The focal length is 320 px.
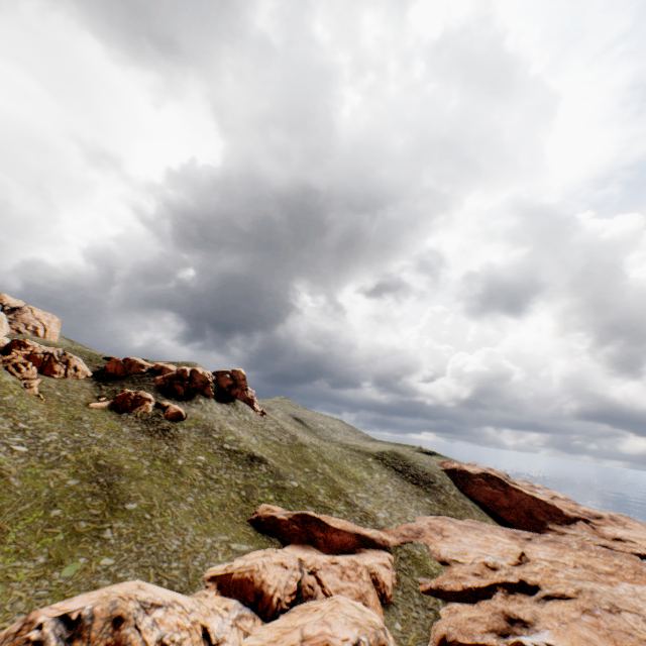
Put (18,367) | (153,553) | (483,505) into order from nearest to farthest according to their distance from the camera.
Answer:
(153,553) → (18,367) → (483,505)

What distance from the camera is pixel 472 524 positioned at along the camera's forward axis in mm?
53812

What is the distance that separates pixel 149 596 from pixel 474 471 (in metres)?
70.1

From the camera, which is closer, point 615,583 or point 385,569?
point 385,569

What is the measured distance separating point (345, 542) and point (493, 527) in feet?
103

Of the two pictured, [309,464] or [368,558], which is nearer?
[368,558]

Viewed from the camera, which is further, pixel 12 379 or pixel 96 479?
pixel 12 379

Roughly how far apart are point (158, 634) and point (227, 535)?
18211 millimetres

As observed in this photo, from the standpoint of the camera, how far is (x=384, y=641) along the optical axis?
22.5 metres

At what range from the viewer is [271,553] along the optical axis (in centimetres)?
3259

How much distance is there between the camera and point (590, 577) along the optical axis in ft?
140

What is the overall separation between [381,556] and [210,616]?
883 inches

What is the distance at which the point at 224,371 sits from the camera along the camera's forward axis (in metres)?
76.1

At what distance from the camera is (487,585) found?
1403 inches

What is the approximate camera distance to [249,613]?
2547 cm

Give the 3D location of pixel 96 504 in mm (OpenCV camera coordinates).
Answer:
(-22735, 18178, 32406)

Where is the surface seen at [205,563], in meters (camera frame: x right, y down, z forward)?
(-10.89, 22.29, 29.91)

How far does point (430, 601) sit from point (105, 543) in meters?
32.9

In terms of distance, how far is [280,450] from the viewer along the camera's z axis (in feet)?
197

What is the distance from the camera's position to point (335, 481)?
5522 cm

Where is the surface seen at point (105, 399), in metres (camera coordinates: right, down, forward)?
(-37.61, 13.18, 55.84)

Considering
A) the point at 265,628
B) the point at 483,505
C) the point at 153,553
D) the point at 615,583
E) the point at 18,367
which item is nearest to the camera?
the point at 265,628

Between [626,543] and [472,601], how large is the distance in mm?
46367
